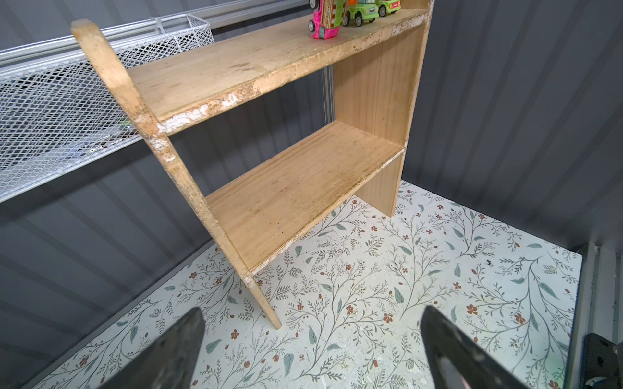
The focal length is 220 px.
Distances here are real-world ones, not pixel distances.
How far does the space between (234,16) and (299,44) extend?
29.5cm

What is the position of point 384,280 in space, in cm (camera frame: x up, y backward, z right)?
(-18.0, -48.9, 16.3)

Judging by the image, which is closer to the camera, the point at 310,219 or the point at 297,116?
the point at 310,219

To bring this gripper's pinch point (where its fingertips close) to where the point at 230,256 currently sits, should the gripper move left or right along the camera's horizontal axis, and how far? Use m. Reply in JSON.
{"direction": "left", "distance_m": 0.099}

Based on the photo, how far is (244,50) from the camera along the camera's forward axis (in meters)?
0.269

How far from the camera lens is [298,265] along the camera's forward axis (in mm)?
541

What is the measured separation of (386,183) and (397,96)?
0.204 metres

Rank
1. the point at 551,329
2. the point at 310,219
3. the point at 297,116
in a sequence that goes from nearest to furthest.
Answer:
the point at 310,219
the point at 551,329
the point at 297,116

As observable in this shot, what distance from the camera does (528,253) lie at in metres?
0.488

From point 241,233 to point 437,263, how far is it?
1.428 feet

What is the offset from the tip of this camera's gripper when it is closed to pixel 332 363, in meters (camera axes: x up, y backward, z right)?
(-0.238, -0.305, 0.039)

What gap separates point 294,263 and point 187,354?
0.474 meters

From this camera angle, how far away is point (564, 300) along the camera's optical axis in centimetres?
41.9

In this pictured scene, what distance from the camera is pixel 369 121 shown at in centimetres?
48.9

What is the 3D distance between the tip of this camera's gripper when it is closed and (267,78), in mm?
187

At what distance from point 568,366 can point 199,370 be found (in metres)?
0.639

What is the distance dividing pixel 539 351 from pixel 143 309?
0.795 meters

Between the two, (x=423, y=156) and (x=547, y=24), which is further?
(x=423, y=156)

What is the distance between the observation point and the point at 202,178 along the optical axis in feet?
1.846

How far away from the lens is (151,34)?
1.211 feet

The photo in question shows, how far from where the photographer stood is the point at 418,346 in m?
0.400

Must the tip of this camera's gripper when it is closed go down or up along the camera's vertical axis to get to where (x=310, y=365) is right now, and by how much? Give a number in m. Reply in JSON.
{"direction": "down", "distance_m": 0.243}

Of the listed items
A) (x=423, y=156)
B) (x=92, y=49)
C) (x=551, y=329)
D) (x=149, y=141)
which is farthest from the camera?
(x=423, y=156)

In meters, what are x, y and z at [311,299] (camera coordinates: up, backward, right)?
(-0.217, -0.481, -0.002)

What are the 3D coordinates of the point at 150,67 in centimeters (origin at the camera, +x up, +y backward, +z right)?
(14.6, -26.8, -19.7)

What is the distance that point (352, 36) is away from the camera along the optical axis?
0.826 ft

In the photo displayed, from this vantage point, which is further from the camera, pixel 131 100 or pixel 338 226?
pixel 338 226
